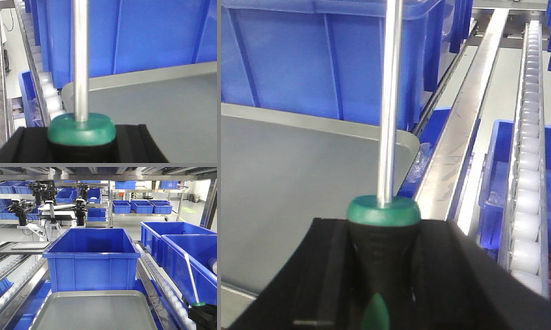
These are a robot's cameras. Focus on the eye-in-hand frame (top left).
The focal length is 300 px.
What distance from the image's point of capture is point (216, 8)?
0.452 m

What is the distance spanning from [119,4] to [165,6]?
0.070m

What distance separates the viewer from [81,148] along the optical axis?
0.319 feet

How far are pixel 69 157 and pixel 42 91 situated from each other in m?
0.350

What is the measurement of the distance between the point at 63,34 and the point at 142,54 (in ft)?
0.421

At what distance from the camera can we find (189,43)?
473 mm

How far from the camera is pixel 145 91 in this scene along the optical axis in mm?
438

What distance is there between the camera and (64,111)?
1.278ft

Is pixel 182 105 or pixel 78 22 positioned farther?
pixel 182 105

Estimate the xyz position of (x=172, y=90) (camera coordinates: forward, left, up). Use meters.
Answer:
(0.443, -0.092, -0.012)

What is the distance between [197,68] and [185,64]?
0.060 ft

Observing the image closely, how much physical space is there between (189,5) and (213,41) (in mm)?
85

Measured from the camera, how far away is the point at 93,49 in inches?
16.40

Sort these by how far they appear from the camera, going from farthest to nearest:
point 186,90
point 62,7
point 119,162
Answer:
1. point 186,90
2. point 62,7
3. point 119,162

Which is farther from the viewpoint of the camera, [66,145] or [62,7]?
[62,7]

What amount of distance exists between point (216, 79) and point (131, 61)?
0.132 m

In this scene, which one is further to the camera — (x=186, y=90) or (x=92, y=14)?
(x=186, y=90)

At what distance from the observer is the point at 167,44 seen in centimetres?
46.0

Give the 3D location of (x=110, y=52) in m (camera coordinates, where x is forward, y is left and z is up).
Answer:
(0.433, -0.003, 0.041)

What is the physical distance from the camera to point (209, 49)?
0.492 m

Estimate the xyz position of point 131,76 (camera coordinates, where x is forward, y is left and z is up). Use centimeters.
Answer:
(44.9, -3.4, 0.8)

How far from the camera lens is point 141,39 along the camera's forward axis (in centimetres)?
44.0

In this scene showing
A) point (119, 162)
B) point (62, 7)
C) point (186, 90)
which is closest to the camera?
point (119, 162)
